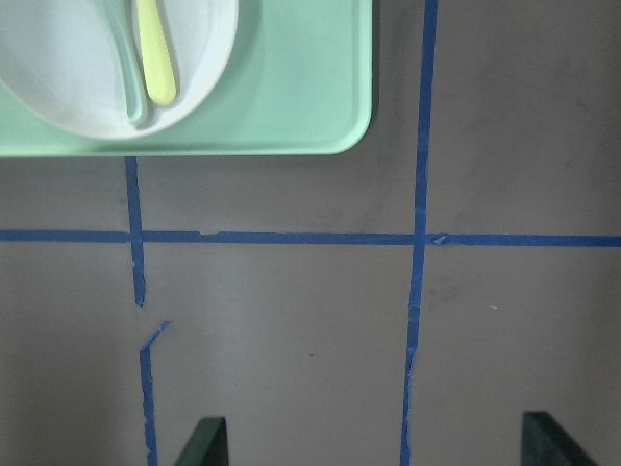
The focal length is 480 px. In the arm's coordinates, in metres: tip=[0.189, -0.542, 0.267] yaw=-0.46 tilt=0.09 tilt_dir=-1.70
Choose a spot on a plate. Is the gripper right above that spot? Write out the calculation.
Plate: at (58, 59)
Where the gripper would land: (342, 262)
Gap right in the picture ≈ -0.219 m
Gap up in the picture ≈ 0.172 m
Picture right, in the arm's axes = (cos(yaw), sin(yaw)) = (cos(-0.46), sin(-0.46)) = (0.896, -0.444)
Picture up, in the arm's axes = (-sin(yaw), cos(yaw)) = (0.444, 0.896)
Move = gap right × picture right + gap up × picture up = -0.219 × (0.896, -0.444) + 0.172 × (0.444, 0.896) = (-0.120, 0.251) m
Goal = tip + move = (0.189, -0.542) + (-0.120, 0.251) = (0.069, -0.291) m
Distance to move = √((-0.120)² + 0.251²) = 0.278 m
Lined up (within 0.02 m)? 0.278 ≥ 0.02, so no
